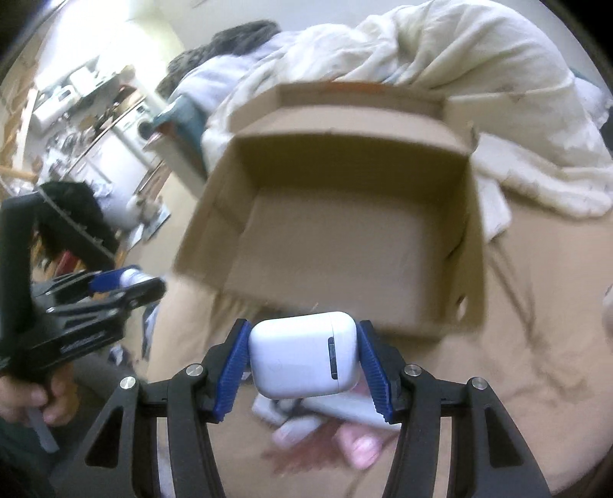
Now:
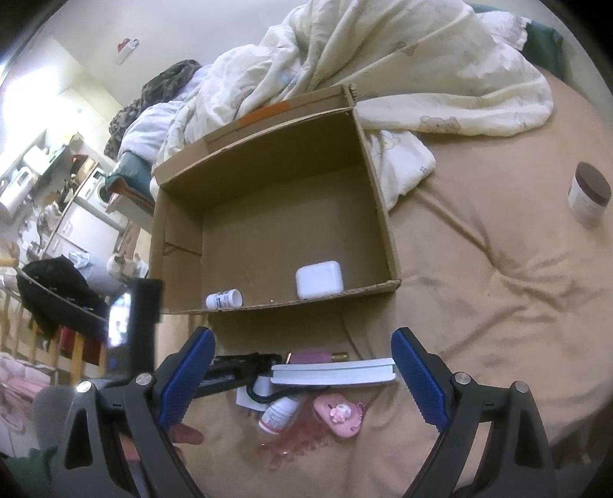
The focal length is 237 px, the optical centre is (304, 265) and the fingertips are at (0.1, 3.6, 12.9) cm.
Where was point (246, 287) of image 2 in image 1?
[288, 284]
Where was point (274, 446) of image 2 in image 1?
[282, 457]
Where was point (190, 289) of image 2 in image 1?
[223, 260]
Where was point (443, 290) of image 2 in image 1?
[482, 352]
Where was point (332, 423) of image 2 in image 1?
[349, 451]
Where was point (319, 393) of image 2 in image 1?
[343, 420]
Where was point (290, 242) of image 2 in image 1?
[351, 253]
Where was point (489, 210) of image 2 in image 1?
[541, 287]
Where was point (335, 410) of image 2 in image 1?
[356, 441]
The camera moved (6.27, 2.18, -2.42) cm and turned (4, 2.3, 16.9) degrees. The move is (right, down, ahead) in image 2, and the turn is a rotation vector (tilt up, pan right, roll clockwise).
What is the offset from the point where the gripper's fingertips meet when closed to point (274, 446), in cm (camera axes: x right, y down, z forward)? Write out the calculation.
In image 1: (282, 457)
Lens distortion: too large to triangulate
Depth ≈ 20.8 cm
Right of the camera ≈ -3.4 cm
Down from the camera ≈ 20.5 cm
Offset = (right, down, depth) - fingertips = (-3.4, 20.5, 20.8) - (0.1, 3.6, 12.9) = (-3.5, 16.9, 7.9) cm
Between the fingers? no
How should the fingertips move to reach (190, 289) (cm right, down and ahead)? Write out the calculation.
In image 1: (223, 260)
Lens distortion: too large to triangulate
Depth ≈ 32.5 cm
Right of the camera ≈ -17.2 cm
Down from the camera ≈ 3.5 cm
Offset = (right, down, depth) - fingertips = (-17.2, 3.5, 32.5) - (0.1, 3.6, 12.9) = (-17.3, -0.1, 19.6) cm
Between the fingers? no
